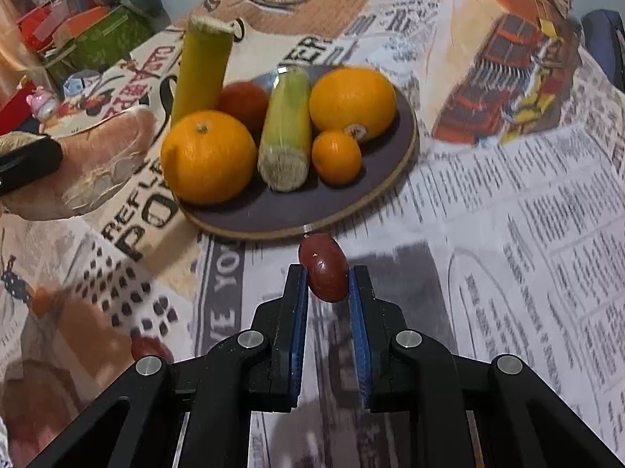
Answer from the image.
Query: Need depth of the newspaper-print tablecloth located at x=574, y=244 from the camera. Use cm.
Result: That's 16.0 centimetres.
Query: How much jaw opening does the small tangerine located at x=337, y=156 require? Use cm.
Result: It's about 3.1 centimetres across.
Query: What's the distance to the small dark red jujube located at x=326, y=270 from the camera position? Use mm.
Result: Somewhere near 116 millimetres.
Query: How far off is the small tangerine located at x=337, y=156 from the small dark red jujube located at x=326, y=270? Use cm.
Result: ~10.2 centimetres
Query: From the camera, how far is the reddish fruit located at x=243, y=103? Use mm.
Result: Maybe 249 millimetres.
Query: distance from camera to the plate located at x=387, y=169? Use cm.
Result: Looks like 20.5 centimetres.
